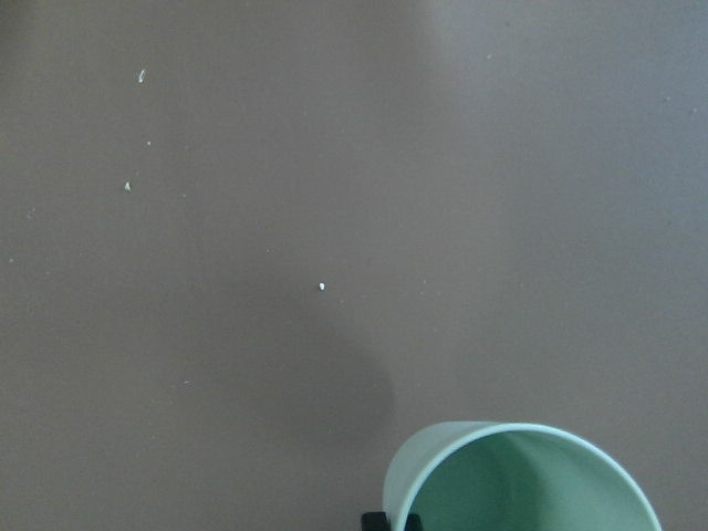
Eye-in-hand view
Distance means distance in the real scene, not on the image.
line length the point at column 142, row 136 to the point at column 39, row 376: 13.0 cm
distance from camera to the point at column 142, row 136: 26.6 cm
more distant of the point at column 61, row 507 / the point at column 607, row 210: The point at column 607, row 210
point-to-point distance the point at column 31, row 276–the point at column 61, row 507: 11.3 cm
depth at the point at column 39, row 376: 25.0 cm
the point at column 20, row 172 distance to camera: 25.9 cm
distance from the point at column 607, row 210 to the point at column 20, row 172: 31.0 cm
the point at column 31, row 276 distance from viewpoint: 25.4 cm
